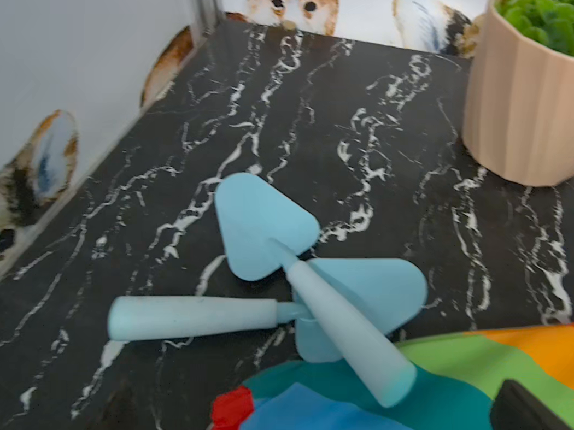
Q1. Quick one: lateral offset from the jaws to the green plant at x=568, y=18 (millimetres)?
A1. 167 to the right

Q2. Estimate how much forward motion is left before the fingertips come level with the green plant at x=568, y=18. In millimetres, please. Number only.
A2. 207

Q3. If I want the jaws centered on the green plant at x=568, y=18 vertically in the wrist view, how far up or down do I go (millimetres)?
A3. 76 up

